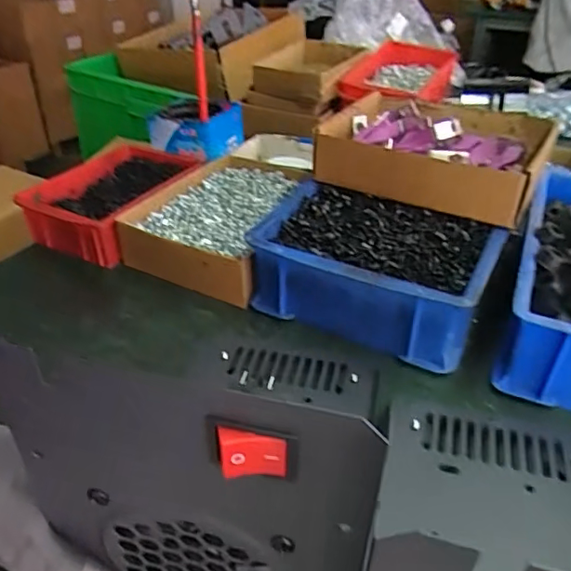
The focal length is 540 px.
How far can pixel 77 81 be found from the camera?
1214mm

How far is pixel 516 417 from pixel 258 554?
0.270 metres

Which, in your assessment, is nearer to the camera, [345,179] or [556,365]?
[556,365]

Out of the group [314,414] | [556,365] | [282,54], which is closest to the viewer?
[314,414]

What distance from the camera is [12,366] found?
1.505 feet

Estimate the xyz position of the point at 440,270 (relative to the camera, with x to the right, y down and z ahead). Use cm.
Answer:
(13.7, -1.4, 47.6)

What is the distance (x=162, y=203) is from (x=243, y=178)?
0.121 metres

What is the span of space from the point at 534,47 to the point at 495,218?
1.595 metres

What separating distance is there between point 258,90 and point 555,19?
1.237m

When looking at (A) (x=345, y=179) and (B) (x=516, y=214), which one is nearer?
(B) (x=516, y=214)

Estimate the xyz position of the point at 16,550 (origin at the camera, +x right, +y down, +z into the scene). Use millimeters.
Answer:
(-126, 123, 251)

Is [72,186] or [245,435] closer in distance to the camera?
[245,435]

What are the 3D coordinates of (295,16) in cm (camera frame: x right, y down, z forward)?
(2.1, -58.1, 115.9)

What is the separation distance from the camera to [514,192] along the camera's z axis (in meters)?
0.487

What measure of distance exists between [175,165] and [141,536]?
1.736 feet

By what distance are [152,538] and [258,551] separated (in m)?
0.050

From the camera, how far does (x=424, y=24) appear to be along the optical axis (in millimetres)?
1111

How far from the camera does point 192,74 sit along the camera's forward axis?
1117 millimetres

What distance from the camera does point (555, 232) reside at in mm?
485

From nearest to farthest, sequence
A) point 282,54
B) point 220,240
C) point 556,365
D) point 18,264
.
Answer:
point 556,365
point 220,240
point 18,264
point 282,54

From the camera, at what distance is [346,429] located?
16.8 cm

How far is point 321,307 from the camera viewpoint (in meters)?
0.484

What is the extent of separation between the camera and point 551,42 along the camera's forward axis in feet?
5.539
